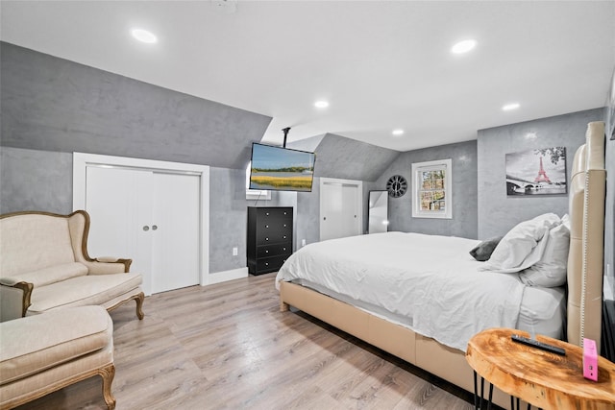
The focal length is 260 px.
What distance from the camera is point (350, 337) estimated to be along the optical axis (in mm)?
2523

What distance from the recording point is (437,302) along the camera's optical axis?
1.77m

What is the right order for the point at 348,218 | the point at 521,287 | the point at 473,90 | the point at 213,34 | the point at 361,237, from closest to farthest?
the point at 521,287, the point at 213,34, the point at 473,90, the point at 361,237, the point at 348,218

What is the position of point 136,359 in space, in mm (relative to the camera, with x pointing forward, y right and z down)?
(2143, -1405, 1274)

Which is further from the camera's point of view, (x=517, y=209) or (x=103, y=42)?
(x=517, y=209)

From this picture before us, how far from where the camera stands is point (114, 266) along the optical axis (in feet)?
9.02

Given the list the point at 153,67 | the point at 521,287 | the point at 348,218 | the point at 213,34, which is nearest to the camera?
the point at 521,287

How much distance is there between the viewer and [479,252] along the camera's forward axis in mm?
2125

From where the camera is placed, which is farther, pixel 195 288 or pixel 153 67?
pixel 195 288

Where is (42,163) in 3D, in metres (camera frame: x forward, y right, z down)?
(2.83, -2.88, -0.45)

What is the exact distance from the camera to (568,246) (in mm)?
1569

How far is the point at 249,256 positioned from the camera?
15.2 feet

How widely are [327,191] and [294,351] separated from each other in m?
4.02

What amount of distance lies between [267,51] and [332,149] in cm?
309

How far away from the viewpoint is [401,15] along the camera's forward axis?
1688 millimetres

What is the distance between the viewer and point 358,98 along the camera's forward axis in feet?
10.0

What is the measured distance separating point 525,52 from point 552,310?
1962 millimetres

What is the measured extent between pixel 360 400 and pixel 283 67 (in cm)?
267

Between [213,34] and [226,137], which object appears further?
[226,137]

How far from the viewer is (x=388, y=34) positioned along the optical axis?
6.13ft

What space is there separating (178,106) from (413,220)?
513 centimetres

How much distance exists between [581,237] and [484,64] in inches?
68.4

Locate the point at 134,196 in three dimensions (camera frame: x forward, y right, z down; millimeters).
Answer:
(3523, -2349, -117)
